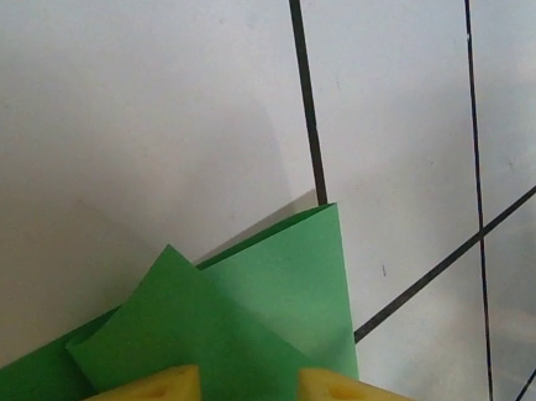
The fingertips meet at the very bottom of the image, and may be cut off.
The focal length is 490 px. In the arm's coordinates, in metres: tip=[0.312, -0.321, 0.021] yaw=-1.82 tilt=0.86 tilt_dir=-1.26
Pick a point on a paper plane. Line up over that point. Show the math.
Paper plane: pixel (253, 310)
Where the gripper would land: (231, 385)
Gap right in the picture ≈ 0.011 m
Gap up in the picture ≈ 0.012 m
Picture right, in the arm's axes = (cos(yaw), sin(yaw)) = (cos(-1.82), sin(-1.82)) = (-0.247, -0.969)
Picture up, in the arm's axes = (-sin(yaw), cos(yaw)) = (0.969, -0.247)
Move = gap right × picture right + gap up × picture up = 0.011 × (-0.247, -0.969) + 0.012 × (0.969, -0.247) = (0.009, -0.014) m
Target = tip + move = (0.312, -0.321) + (0.009, -0.014) = (0.321, -0.335) m
Distance to move = √(0.009² + (-0.014)²) = 0.017 m
Lined up before moving (within 0.02 m)? 0.017 < 0.02, so yes
